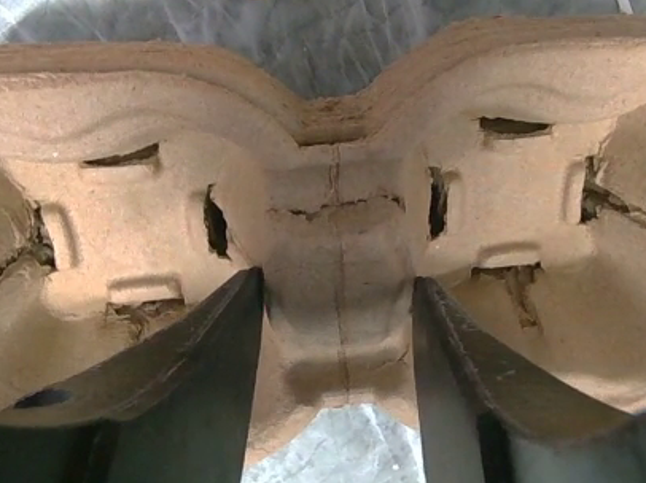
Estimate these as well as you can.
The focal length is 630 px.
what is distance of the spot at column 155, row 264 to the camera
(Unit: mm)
The camera is 174 millimetres from the spot at column 155, row 264.
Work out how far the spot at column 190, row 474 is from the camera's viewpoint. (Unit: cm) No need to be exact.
Estimated at 9 centimetres.
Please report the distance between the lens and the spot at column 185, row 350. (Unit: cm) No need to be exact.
Depth: 10 centimetres.
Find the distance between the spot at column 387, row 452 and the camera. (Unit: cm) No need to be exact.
26 centimetres from the camera.
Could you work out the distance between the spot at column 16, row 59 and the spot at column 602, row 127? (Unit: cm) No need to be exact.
I get 14 centimetres.
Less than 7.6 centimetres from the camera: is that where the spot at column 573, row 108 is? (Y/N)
N
